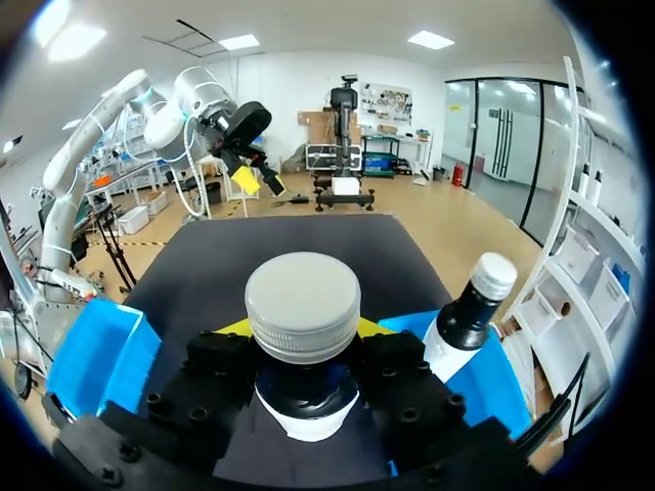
The distance between the lens and the surface at column 440, row 231 is 2.10 meters.
For the surface at column 227, row 320 versus the surface at column 264, row 94, the deeper object is the surface at column 264, row 94.
The distance between the lens and the surface at column 247, row 139 is 0.34 meters.
Between the surface at column 377, row 258 and the surface at column 175, row 206, the nearer to the camera turns out to be the surface at column 377, row 258.
